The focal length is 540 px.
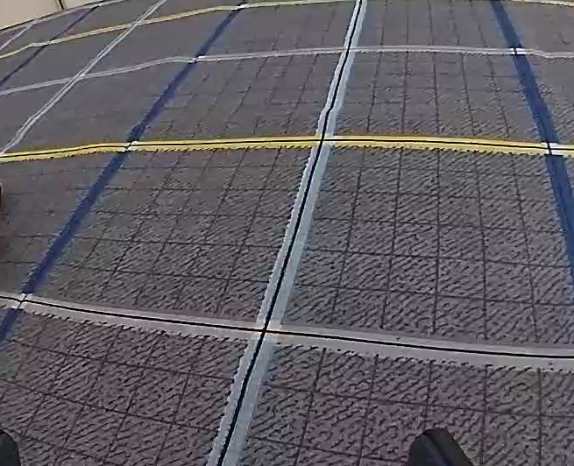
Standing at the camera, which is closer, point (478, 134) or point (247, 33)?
point (478, 134)

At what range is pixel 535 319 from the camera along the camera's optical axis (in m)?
0.155

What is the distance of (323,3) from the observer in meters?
0.404

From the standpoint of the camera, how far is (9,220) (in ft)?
0.816

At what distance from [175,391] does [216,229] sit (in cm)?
7.5

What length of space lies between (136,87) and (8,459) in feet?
0.961

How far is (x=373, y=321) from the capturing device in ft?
0.544

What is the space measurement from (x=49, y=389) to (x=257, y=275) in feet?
0.271

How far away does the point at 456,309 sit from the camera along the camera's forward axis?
0.537ft

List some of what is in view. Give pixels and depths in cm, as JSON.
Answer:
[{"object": "tablecloth", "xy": [393, 254], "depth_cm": 18.6}]

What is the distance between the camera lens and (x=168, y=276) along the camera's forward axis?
0.197 metres

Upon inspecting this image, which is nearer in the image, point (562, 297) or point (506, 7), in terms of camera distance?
point (562, 297)

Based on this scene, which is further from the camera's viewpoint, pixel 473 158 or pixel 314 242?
pixel 473 158

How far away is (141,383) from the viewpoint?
0.161 metres

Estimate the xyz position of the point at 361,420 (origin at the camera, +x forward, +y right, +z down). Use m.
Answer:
(0.140, 0.021, 0.050)

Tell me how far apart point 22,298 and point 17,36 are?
0.501 meters

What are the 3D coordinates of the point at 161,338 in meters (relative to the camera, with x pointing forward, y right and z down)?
(0.174, -0.042, 0.035)

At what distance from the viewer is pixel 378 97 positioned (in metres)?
0.273
